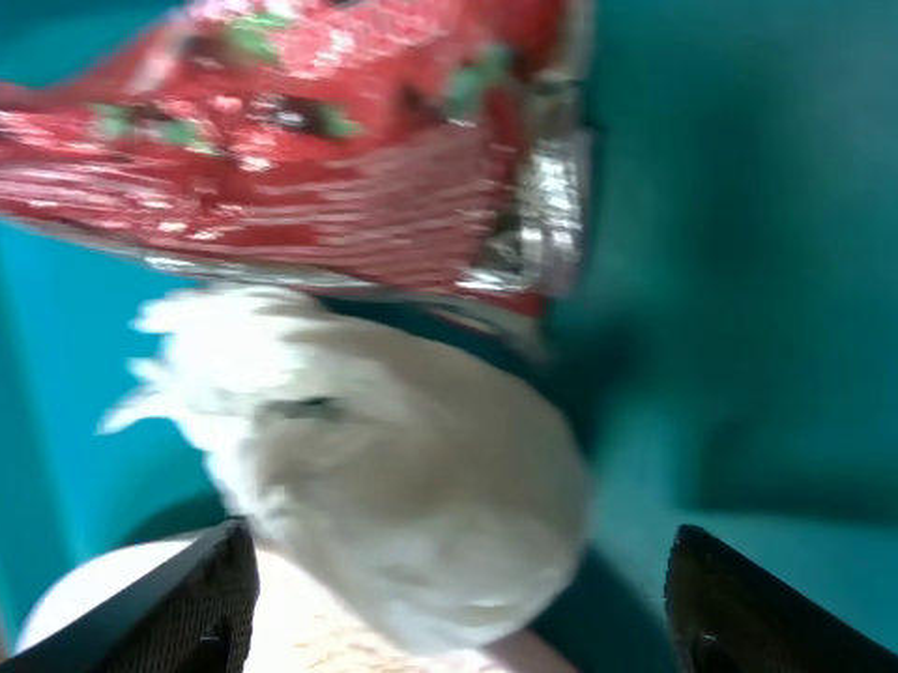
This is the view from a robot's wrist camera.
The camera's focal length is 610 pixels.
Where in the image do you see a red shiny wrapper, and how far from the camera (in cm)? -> (279, 129), 9 centimeters
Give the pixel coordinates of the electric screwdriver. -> This photo doesn't show any electric screwdriver.
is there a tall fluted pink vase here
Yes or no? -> no
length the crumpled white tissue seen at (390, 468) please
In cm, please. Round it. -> approximately 8 centimeters
